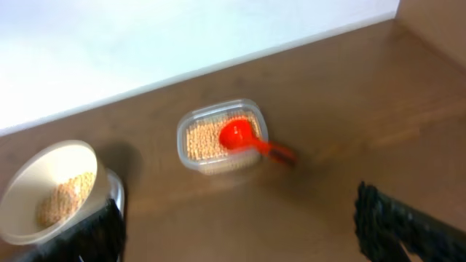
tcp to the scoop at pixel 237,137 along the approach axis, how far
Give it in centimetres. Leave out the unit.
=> 30.7
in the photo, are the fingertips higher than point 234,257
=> Yes
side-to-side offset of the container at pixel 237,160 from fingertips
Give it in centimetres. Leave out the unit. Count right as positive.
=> 0.8
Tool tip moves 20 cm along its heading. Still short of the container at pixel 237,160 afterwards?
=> Yes
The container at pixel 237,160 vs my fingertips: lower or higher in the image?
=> Higher
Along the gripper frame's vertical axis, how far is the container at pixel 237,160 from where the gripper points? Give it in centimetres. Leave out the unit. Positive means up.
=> -13.6
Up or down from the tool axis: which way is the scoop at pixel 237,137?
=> down
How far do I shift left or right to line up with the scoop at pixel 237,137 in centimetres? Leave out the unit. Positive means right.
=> 0.9
